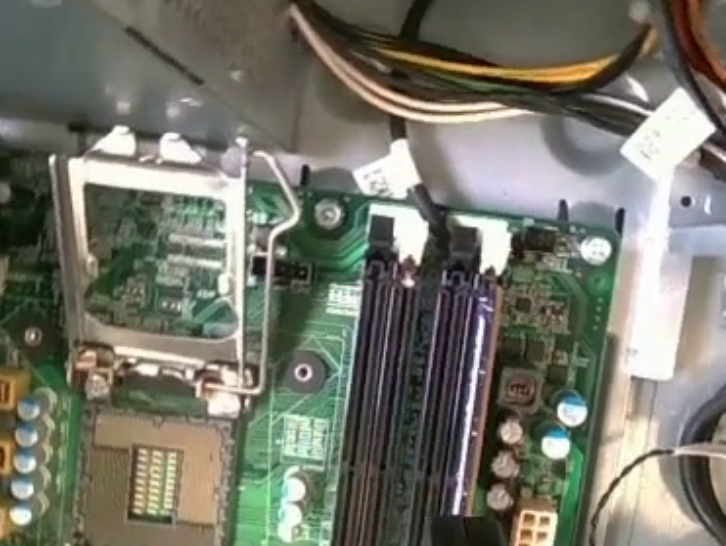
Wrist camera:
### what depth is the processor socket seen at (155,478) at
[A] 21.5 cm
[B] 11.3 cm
[A] 21.5 cm

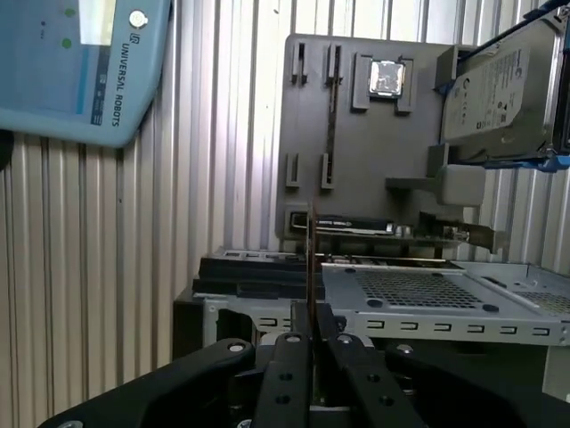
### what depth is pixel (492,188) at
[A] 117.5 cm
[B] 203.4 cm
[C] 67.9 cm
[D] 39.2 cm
[D] 39.2 cm

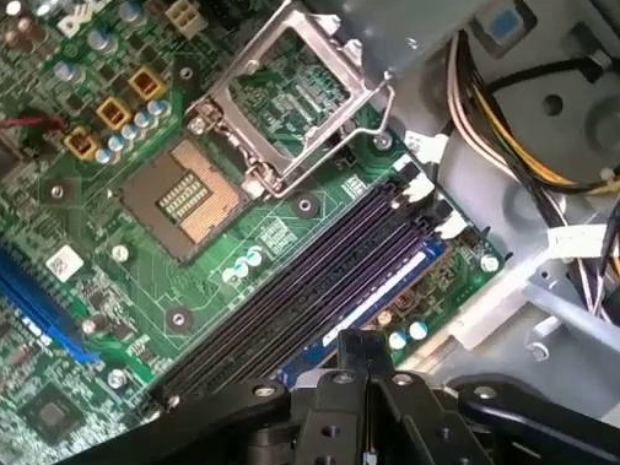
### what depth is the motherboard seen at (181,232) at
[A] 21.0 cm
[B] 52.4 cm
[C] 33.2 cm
[A] 21.0 cm

